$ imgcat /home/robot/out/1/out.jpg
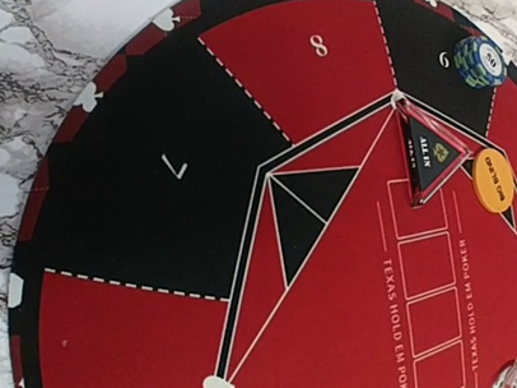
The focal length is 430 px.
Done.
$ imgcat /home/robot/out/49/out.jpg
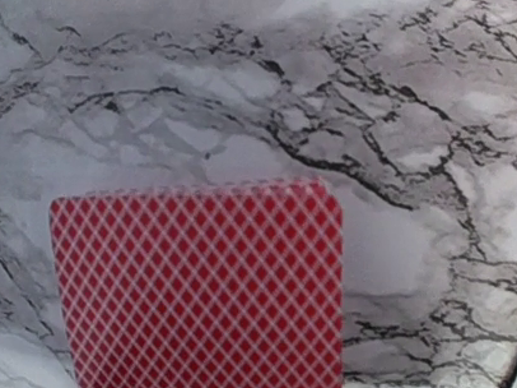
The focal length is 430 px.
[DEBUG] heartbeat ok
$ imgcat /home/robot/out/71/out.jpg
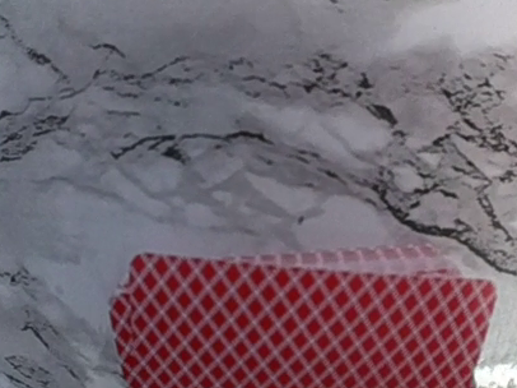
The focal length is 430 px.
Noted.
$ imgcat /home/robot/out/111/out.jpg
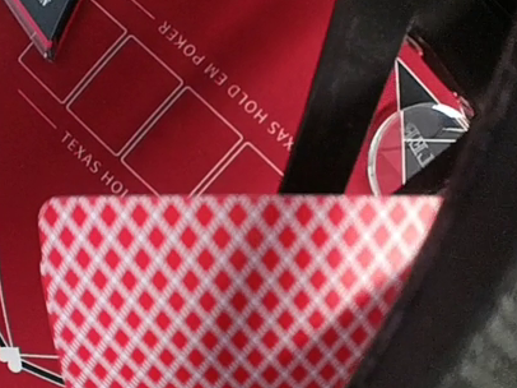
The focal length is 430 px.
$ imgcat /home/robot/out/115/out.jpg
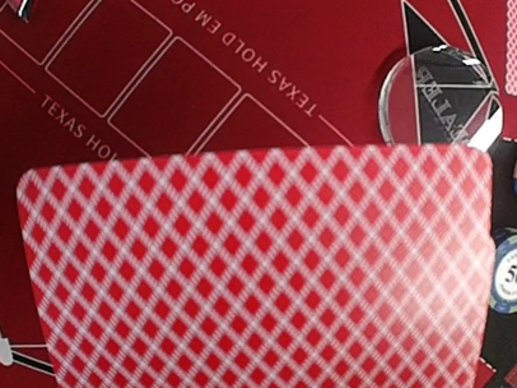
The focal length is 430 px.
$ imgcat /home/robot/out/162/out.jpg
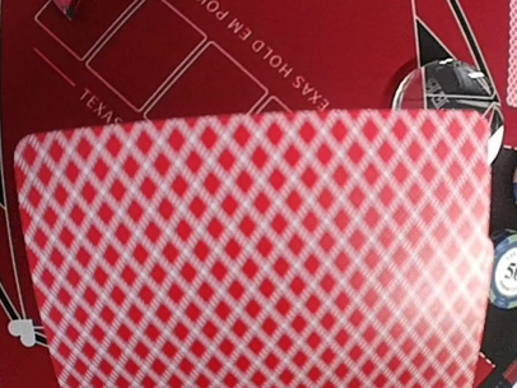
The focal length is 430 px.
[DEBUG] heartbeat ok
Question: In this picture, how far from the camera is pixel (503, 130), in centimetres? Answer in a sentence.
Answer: Pixel (503, 130) lies at roughly 19.6 centimeters from the camera.

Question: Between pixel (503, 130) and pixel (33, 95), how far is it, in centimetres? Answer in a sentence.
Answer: The distance separating pixel (33, 95) and pixel (503, 130) is roughly 23.2 centimeters.

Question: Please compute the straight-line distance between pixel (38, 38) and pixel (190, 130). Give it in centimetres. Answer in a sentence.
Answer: The distance separating pixel (38, 38) and pixel (190, 130) is roughly 17.1 centimeters.

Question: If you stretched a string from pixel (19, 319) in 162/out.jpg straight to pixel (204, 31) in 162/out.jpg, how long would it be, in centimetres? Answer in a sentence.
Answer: Measured in 3D, the distance from pixel (19, 319) in 162/out.jpg to pixel (204, 31) in 162/out.jpg is 16.6 centimeters.

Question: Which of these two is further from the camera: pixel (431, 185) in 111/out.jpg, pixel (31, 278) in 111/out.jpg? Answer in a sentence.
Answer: Between pixel (31, 278) in 111/out.jpg and pixel (431, 185) in 111/out.jpg, the one that lies farther from the camera is pixel (31, 278) in 111/out.jpg.

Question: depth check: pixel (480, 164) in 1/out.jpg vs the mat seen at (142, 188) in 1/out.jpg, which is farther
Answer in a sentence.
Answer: When pixel (480, 164) in 1/out.jpg and the mat seen at (142, 188) in 1/out.jpg are compared by camera distance, the farther is pixel (480, 164) in 1/out.jpg.

